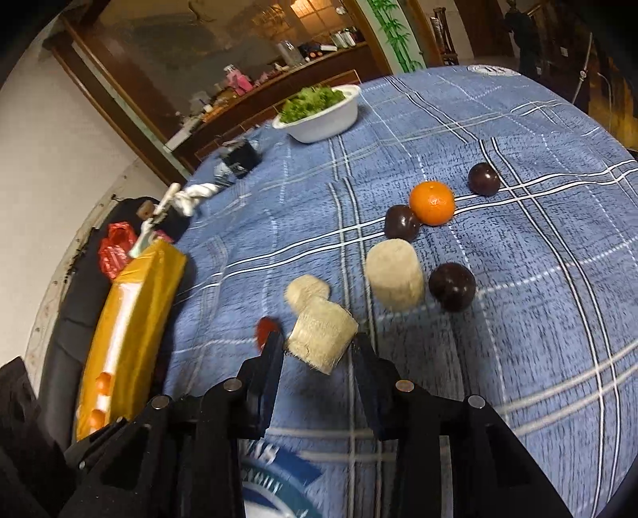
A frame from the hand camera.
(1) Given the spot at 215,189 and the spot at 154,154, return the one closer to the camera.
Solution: the spot at 215,189
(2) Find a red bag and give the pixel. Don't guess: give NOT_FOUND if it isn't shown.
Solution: 115,251
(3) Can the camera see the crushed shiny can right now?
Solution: no
